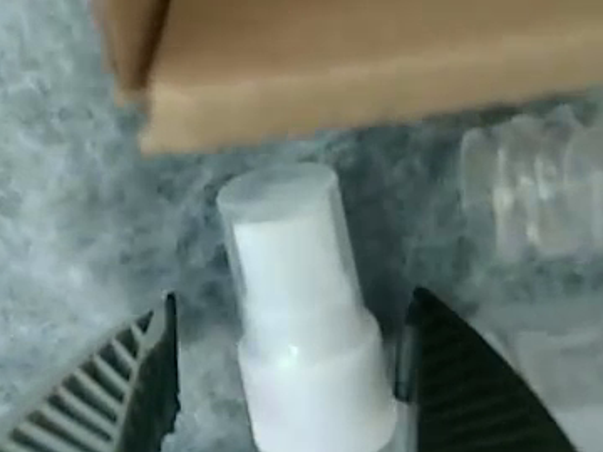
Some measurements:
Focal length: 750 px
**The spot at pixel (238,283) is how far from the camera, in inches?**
4.4

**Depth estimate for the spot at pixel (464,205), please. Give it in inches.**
4.7

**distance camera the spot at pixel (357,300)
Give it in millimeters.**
112

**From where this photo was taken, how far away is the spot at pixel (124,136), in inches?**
4.4

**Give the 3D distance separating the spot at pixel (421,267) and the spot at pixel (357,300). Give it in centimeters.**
1.6

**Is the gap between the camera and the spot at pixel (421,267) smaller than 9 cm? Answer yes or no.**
No

